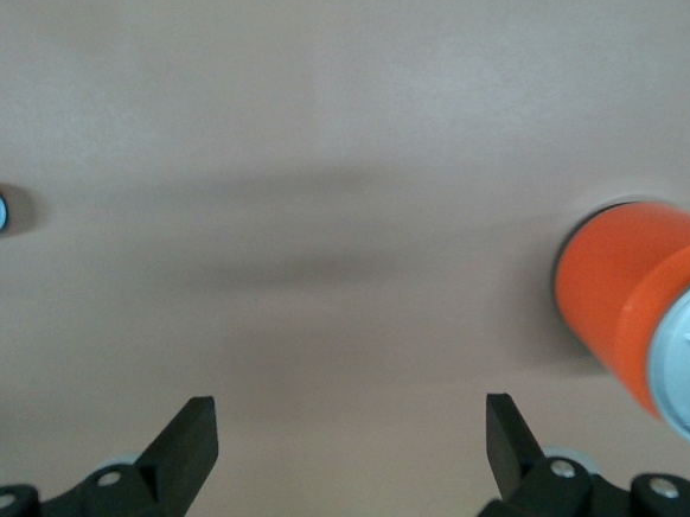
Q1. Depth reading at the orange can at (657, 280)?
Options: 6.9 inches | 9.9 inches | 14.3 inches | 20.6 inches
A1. 14.3 inches

